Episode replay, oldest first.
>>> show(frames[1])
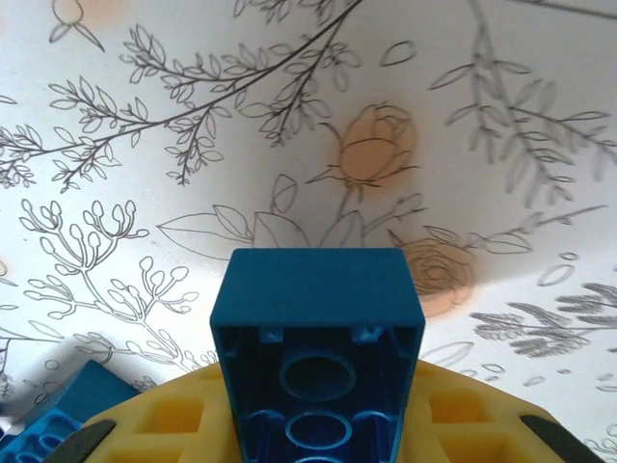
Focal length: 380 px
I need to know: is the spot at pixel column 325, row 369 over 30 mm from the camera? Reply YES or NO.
YES
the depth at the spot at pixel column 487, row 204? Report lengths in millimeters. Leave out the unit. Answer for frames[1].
91
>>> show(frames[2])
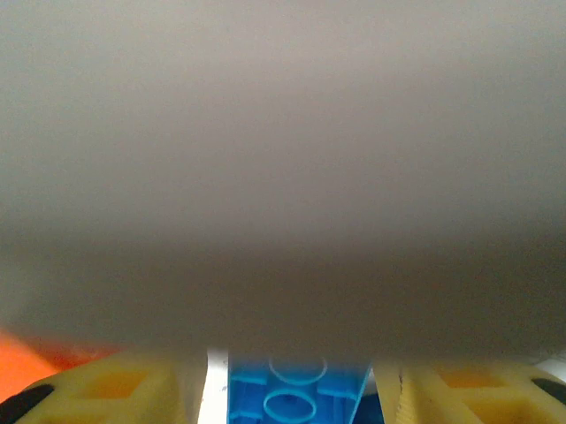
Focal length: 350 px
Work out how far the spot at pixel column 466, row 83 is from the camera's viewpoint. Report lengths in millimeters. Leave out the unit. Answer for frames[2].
66
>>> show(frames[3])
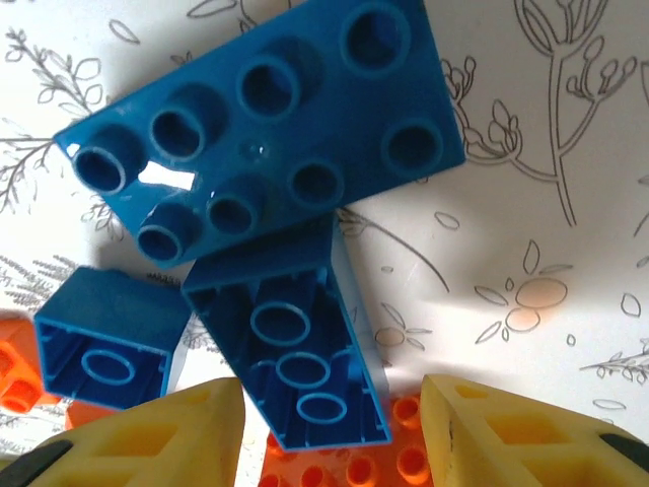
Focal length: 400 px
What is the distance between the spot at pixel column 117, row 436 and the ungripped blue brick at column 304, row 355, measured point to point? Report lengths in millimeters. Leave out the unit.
39
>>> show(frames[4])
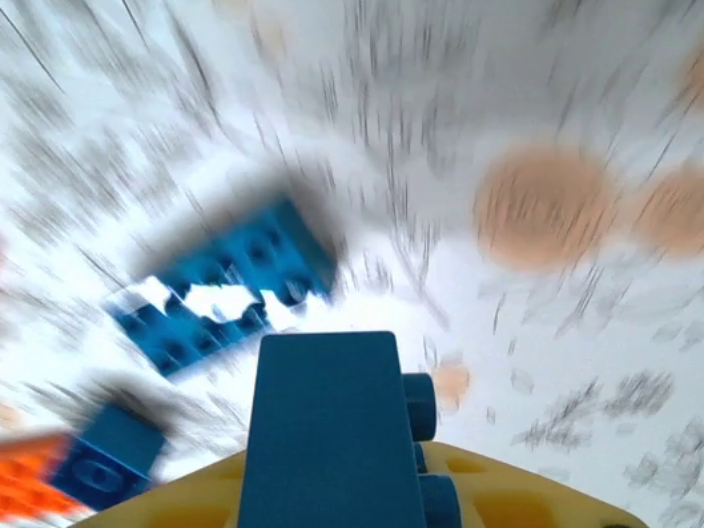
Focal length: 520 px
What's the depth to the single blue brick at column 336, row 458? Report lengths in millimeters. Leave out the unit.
62
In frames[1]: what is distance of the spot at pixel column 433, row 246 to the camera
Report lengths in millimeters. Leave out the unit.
97
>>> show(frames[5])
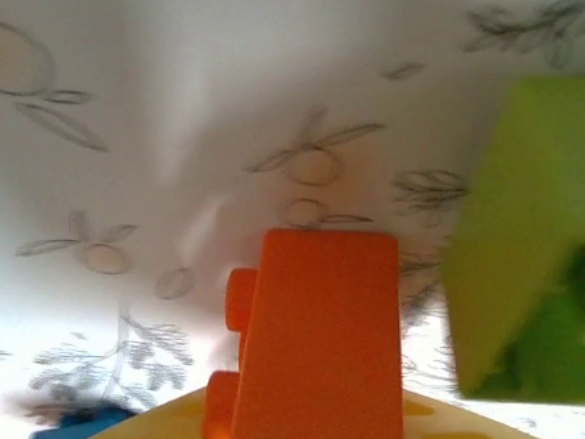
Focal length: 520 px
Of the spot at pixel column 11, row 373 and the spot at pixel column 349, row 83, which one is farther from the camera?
spot at pixel column 11, row 373
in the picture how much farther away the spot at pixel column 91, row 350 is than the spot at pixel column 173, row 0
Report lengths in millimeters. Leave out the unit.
63
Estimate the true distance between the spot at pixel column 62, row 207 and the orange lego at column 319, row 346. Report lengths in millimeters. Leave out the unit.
41
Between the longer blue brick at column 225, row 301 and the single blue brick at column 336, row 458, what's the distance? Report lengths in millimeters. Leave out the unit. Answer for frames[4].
96
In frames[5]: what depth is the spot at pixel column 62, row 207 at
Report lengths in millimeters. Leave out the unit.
73
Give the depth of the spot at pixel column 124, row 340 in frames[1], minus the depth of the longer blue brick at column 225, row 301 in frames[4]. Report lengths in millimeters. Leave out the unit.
-28
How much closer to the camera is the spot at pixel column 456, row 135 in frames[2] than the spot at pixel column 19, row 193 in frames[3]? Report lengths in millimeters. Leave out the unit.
25
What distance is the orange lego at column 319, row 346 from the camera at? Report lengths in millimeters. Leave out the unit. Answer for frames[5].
63
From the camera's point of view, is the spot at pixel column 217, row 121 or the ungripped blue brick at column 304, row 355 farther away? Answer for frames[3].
ungripped blue brick at column 304, row 355
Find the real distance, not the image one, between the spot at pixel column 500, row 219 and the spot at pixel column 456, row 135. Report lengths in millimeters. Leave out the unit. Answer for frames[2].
20
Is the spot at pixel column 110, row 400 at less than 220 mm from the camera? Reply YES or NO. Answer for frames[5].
YES
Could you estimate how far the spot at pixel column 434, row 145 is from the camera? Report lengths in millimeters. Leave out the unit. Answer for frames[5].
60
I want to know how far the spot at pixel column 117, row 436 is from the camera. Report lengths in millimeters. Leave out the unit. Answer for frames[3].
68
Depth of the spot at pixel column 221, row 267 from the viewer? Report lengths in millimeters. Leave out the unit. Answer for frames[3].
80
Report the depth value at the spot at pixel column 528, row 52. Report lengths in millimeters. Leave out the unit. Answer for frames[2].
62
